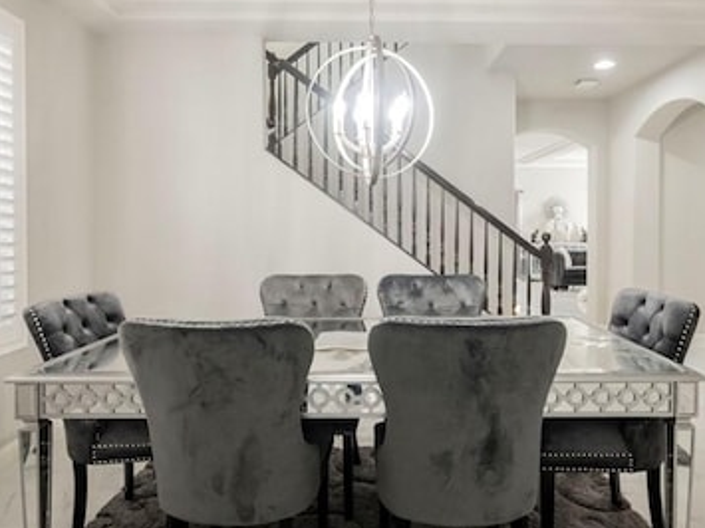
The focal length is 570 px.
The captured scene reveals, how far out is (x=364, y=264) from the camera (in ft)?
14.3

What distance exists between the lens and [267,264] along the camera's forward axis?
4249mm

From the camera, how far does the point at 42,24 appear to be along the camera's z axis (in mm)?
3453

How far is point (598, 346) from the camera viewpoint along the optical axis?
7.27 ft

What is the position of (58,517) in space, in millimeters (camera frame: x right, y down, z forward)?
(-1213, 1043, 2493)

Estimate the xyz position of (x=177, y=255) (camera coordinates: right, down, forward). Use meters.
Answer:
(-1.25, -0.07, 4.17)

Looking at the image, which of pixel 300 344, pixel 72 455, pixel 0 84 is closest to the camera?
pixel 300 344

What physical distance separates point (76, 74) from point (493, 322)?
3.51 meters

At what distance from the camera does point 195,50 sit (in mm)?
4077

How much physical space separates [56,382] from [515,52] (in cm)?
417

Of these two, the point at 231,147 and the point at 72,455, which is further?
the point at 231,147

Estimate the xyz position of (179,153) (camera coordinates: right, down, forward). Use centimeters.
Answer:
(-124, -80, 413)

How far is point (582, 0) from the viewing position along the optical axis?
364 cm

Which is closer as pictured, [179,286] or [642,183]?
[179,286]

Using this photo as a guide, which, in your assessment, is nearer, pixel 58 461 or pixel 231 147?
pixel 58 461

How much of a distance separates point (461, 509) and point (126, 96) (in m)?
3.67

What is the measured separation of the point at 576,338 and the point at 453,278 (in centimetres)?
92

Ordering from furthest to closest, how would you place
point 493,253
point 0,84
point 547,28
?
1. point 493,253
2. point 547,28
3. point 0,84

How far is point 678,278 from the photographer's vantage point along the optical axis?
5808 millimetres

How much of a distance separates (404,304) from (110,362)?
1.59m

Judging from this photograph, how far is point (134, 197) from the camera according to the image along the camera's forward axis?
415cm

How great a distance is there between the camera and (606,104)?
20.7 ft

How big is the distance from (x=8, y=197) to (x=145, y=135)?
1208 millimetres
